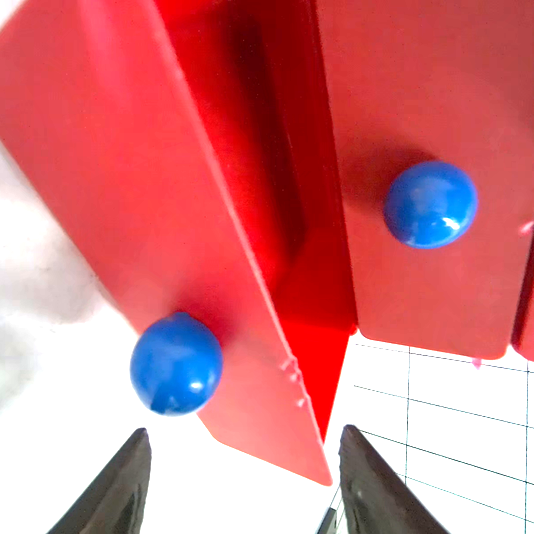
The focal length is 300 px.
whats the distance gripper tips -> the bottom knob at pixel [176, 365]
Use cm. About 2.9 centimetres
